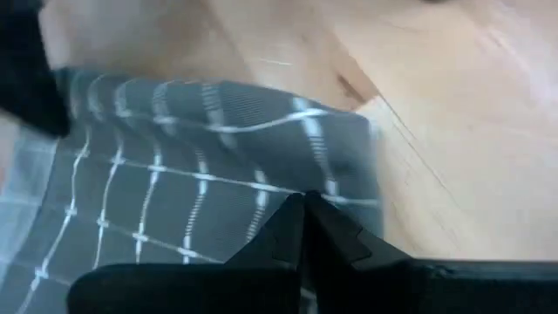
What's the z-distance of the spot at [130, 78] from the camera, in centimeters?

Depth: 15.2 cm.

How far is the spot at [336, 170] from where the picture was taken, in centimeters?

Approximately 11.4 cm.

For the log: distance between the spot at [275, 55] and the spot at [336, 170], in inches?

It's about 2.7 in.

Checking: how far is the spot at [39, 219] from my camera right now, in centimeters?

The spot at [39, 219] sits about 17.4 cm away.

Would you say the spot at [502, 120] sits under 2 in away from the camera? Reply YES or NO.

NO

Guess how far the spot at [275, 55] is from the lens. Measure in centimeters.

Around 14.2 cm.

